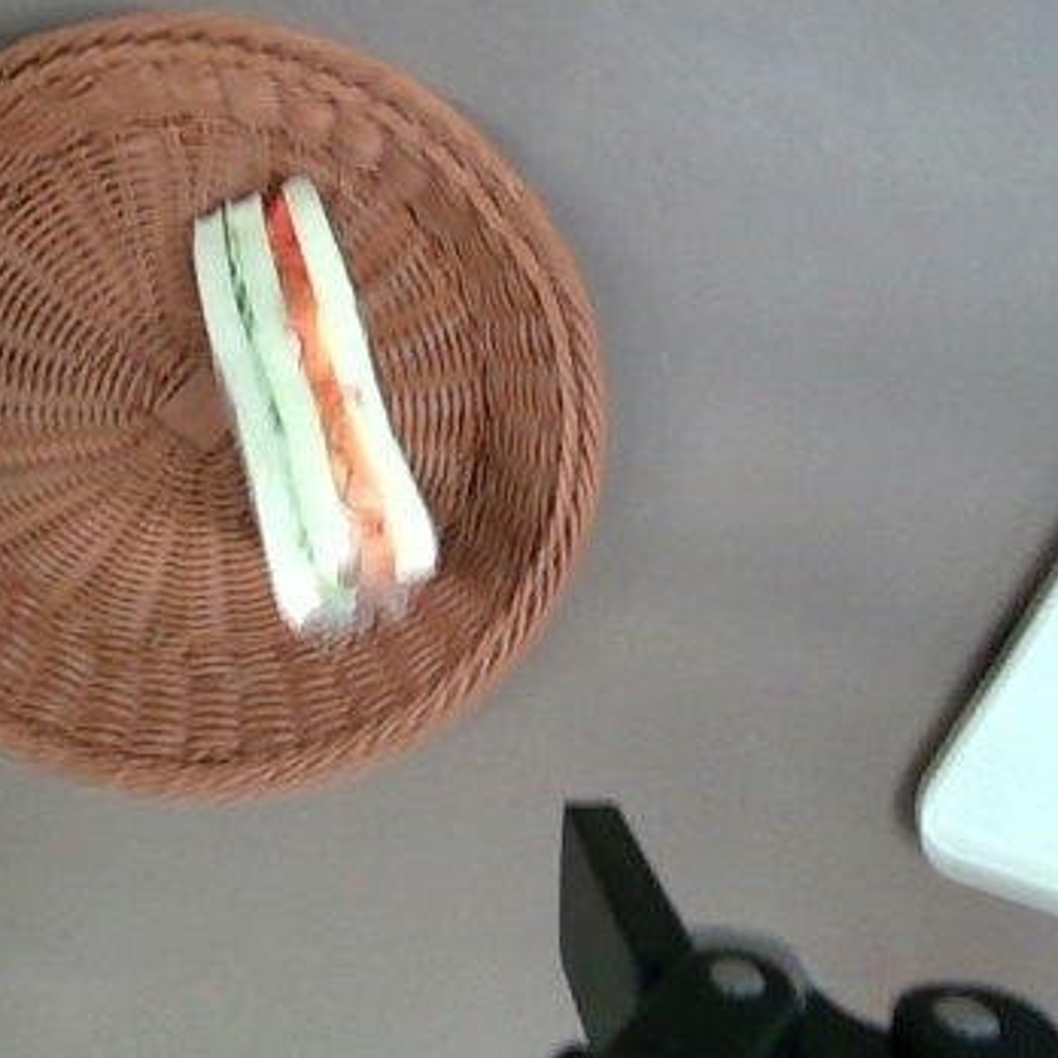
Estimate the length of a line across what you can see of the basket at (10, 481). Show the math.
Actual size ≈ 28.9 cm
Opposite edges: (186, 16), (186, 795)
Size in the image = 795 − 16 = 779 px
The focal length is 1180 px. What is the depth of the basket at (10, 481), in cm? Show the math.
Depth = focal length × actual size ÷ size in the image = 1180 × 28.9 ÷ 779 = 43.8 cm
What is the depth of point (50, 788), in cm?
51.6
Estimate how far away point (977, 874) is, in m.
0.553
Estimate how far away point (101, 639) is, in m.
0.483
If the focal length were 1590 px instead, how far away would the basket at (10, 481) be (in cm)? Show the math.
Depth = focal length × actual size ÷ size in the image = 1590 × 28.9 ÷ 779 = 59.0 cm
